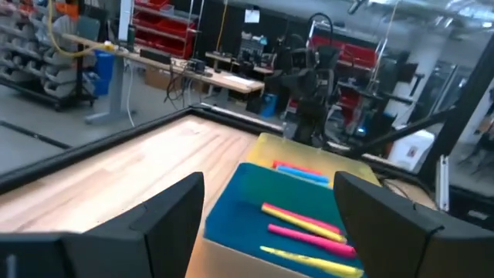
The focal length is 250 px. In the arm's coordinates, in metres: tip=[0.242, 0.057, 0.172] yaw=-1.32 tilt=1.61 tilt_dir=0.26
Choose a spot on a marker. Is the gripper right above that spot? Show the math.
Marker: at (340, 249)
Going straight down, the gripper lands: below the image
Error right in the image ≈ 0.171 m
Error up in the image ≈ 0.199 m
Image right, in the arm's axes = (cos(yaw), sin(yaw)) = (cos(-1.32), sin(-1.32)) = (0.248, -0.969)
Image up, in the arm's axes = (-sin(yaw), cos(yaw)) = (0.969, 0.248)
Move = error right × image right + error up × image up = 0.171 × (0.248, -0.969) + 0.199 × (0.969, 0.248) = (0.235, -0.116) m
Goal = tip + move = (0.242, 0.057) + (0.235, -0.116) = (0.477, -0.059) m
Distance to move = √(0.235² + (-0.116)²) = 0.262 m
Lined up (within 0.02 m)? 0.262 ≥ 0.02, so no
